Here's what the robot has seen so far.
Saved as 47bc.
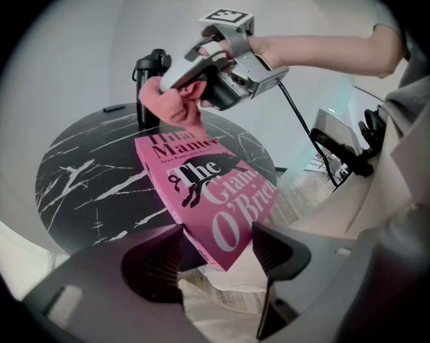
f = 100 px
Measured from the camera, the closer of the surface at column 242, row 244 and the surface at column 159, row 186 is the surface at column 242, row 244.
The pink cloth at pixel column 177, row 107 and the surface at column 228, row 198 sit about 13.4 cm from each other.
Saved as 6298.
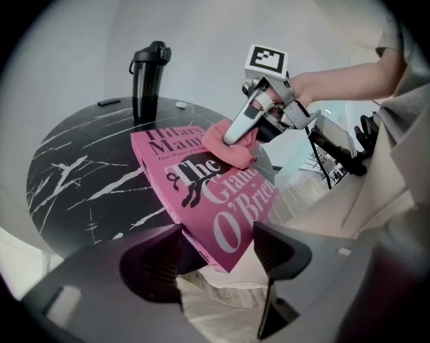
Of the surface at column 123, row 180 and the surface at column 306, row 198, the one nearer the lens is the surface at column 123, row 180.
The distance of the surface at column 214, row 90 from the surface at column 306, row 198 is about 218.6 cm.
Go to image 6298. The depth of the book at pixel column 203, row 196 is 11.9 cm.
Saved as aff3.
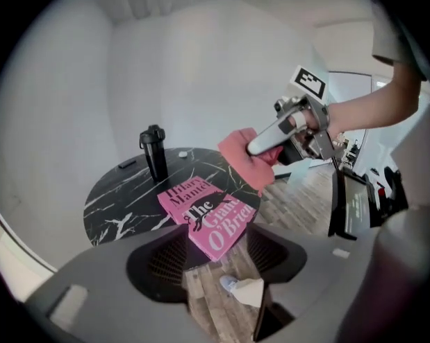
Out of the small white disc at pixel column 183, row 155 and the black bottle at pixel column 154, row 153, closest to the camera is the black bottle.
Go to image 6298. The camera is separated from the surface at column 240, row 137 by 17.0 cm.
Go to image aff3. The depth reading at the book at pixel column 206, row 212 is 25.4 cm.
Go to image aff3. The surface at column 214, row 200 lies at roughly 29.0 cm from the camera.
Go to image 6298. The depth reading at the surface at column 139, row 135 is 15.8 cm.
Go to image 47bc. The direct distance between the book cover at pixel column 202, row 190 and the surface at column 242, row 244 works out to 7.8 cm.
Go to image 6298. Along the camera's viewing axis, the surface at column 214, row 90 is 73.2 cm out.
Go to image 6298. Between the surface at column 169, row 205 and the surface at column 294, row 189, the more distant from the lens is the surface at column 294, row 189.
